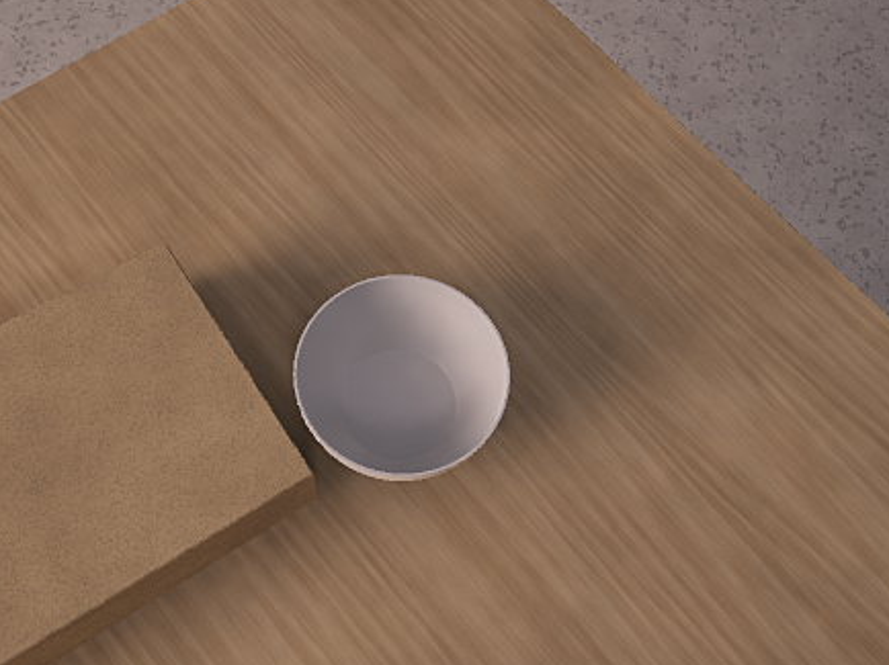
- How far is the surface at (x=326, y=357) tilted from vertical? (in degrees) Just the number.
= 29
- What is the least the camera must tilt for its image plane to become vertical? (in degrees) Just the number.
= 66
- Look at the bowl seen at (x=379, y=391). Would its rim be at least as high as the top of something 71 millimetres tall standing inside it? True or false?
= false
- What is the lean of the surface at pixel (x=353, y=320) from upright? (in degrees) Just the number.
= 24
